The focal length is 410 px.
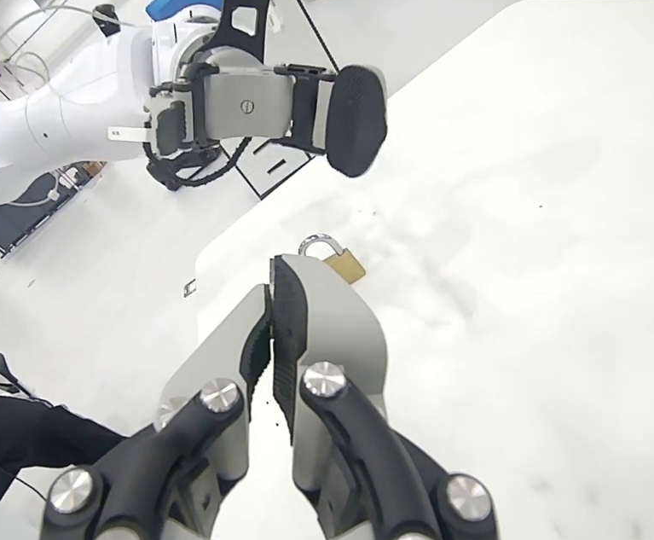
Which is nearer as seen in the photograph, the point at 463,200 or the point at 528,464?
the point at 528,464

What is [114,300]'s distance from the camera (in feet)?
9.178

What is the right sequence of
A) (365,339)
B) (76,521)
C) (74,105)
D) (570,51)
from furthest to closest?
(570,51)
(74,105)
(365,339)
(76,521)

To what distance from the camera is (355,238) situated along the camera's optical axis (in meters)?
0.435

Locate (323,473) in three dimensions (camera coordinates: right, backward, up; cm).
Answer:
(0.0, -8.4, -4.2)

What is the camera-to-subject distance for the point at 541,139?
38.0cm

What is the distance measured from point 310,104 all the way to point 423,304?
0.550 feet

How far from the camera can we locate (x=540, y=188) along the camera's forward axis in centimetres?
34.3

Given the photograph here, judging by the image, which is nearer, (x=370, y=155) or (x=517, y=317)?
(x=370, y=155)

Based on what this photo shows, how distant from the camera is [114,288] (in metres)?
2.935

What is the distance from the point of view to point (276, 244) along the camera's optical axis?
1.721 ft

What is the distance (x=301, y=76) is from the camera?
0.249 metres

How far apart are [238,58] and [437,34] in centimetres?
280.2

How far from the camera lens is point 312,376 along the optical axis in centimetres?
8.8

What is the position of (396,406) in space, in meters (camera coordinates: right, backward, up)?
(0.046, -0.279, -0.090)

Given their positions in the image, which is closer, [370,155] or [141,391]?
[370,155]

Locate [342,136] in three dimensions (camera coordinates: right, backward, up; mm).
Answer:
(9, -239, 75)

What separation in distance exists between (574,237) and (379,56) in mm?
3051

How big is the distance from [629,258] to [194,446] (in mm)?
280

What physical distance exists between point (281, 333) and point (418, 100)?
52.2cm

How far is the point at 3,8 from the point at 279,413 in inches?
277.21

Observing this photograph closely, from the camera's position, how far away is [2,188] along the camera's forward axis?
1.243 feet

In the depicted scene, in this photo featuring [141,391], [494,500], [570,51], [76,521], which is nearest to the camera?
[76,521]
